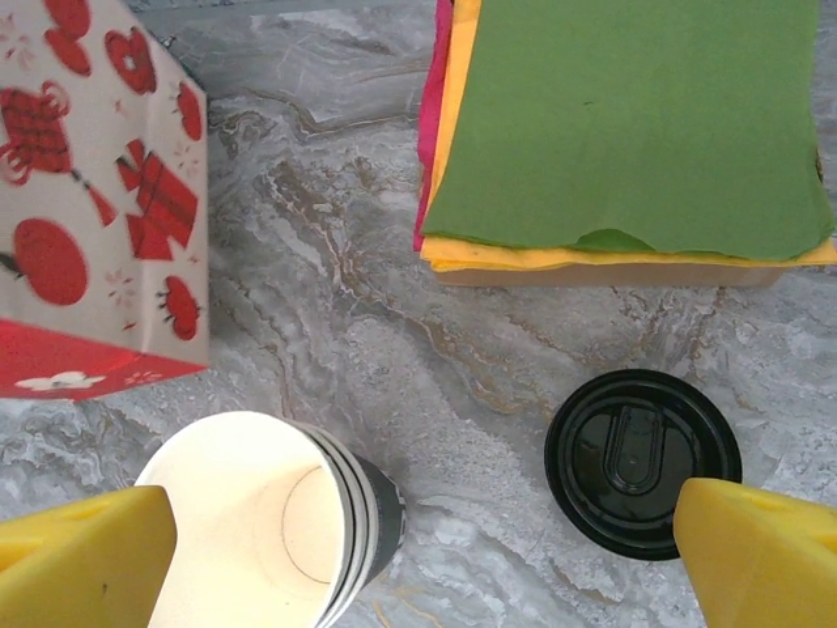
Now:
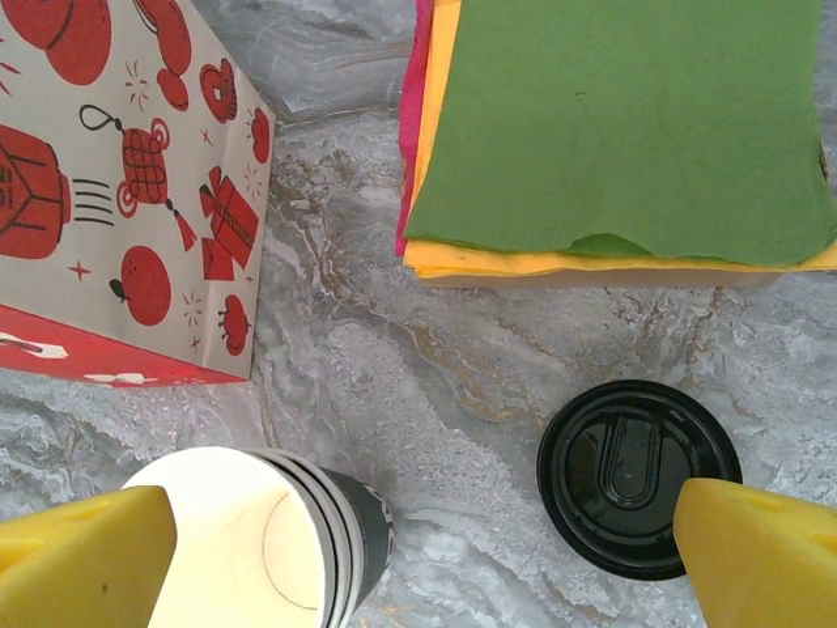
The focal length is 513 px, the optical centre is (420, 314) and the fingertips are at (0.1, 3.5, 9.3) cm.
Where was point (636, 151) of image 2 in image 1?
[641, 155]
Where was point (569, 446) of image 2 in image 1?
[575, 435]
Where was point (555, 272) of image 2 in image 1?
[563, 267]
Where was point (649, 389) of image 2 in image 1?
[654, 379]
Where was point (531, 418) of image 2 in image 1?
[540, 409]
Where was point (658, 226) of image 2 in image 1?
[661, 224]
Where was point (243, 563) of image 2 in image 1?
[261, 538]
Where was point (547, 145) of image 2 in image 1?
[557, 150]
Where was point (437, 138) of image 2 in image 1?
[453, 143]
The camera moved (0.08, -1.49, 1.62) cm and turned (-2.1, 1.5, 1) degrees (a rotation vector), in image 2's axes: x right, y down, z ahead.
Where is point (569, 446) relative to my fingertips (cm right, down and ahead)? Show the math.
Match in image 1: (575, 435)
Lens distortion: small
Corrected for the turn = (575, 435) rotated by (2.1, -1.5, -1) degrees = (561, 412)
Parallax in y = 412 − 446 = -34 px
Pixels from centre = 412 − 314 = 98 px
Depth = (focal length × move down − pixels from centre × move ahead) ÷ parallax = (513 × (-1.49) − 98 × 1.62) ÷ (-34) = (-764.37 − 158.76) ÷ (-34) = -923.13 ÷ (-34) = 27.2 cm
Right of the camera = (x − centre x) × depth ÷ focal length = (569 − 420) × 27.2 ÷ 513 = 7.9 cm
Down from the camera = (y − centre y) × depth ÷ focal length = (446 − 314) × 27.2 ÷ 513 = 7.0 cm
Offset = (right, down, depth) − fingertips = (7.9, 7.0, 27.2) − (0.1, 3.5, 9.3) = (7.8, 3.5, 17.9) cm
Between the fingers? no
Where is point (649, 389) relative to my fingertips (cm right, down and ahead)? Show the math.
Match in image 1: (654, 379)
Lens distortion: small
Corrected for the turn = (654, 379) rotated by (2.1, -1.5, -1) degrees = (638, 355)
Parallax in y = 355 − 389 = -34 px
Pixels from centre = 355 − 314 = 41 px
Depth = (focal length × move down − pixels from centre × move ahead) ÷ parallax = (513 × (-1.49) − 41 × 1.62) ÷ (-34) = (-764.37 − 66.42) ÷ (-34) = -830.79 ÷ (-34) = 24.4 cm
Right of the camera = (x − centre x) × depth ÷ focal length = (649 − 420) × 24.4 ÷ 513 = 10.9 cm
Down from the camera = (y − centre y) × depth ÷ focal length = (389 − 314) × 24.4 ÷ 513 = 3.6 cm
Offset = (right, down, depth) − fingertips = (10.9, 3.6, 24.4) − (0.1, 3.5, 9.3) = (10.8, 0.1, 15.1) cm
Between the fingers? no
